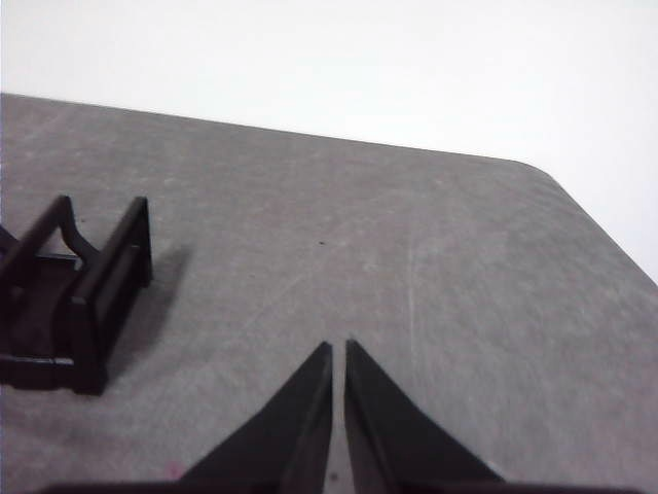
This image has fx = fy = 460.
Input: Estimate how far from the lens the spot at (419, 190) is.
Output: 610 millimeters
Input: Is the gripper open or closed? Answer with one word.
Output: Closed
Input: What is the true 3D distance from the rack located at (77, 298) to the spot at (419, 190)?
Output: 449 millimeters
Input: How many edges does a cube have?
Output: 12 edges
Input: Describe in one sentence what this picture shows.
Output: A black rack-like holder sits at the left of a mostly empty grey surface with a pale background behind it, and the dark fingers of a gripper are at the bottom.
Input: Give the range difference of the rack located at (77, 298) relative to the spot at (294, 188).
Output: -306 millimeters
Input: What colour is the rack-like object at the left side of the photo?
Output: Black
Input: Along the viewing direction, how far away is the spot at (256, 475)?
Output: 67 millimeters
